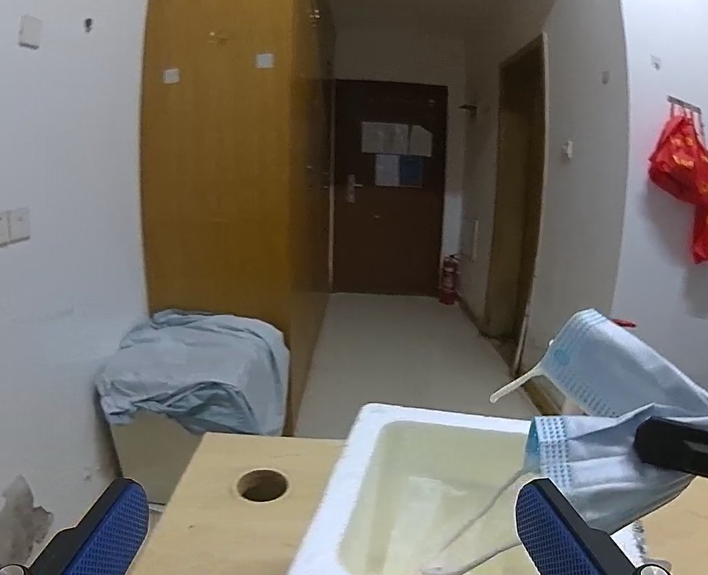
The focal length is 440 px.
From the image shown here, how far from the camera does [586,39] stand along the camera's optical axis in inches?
62.34

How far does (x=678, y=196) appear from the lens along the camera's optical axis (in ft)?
4.500

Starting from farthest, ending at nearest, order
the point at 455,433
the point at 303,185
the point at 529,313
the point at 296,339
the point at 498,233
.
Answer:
the point at 498,233 → the point at 529,313 → the point at 303,185 → the point at 296,339 → the point at 455,433

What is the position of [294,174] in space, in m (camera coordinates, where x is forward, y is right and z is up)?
(1.683, -0.226, 0.447)

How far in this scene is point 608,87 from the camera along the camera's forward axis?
58.36 inches

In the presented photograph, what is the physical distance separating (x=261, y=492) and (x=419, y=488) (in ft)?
0.787

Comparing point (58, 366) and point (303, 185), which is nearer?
point (58, 366)

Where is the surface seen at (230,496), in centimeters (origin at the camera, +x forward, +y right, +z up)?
(42.4, -13.4, -22.4)

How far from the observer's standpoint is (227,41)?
4.647 feet

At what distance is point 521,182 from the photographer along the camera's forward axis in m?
2.819

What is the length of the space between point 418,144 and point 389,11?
4.197ft

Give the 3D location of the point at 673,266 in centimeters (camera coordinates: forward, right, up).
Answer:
(147.7, 132.1, 14.3)

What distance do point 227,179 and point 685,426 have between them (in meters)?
1.598

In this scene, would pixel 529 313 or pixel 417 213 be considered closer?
pixel 529 313

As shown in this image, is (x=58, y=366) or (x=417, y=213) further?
(x=417, y=213)

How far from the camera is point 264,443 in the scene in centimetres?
53.0

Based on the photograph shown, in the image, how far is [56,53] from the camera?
90.2 centimetres

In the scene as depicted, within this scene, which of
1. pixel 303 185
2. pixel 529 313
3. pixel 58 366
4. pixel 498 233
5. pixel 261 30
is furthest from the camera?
pixel 498 233

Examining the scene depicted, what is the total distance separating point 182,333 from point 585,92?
2002 mm

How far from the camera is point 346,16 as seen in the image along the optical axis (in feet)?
10.919

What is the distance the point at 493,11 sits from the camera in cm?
279.7

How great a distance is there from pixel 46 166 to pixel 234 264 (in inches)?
31.91

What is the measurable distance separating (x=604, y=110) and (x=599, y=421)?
1880mm
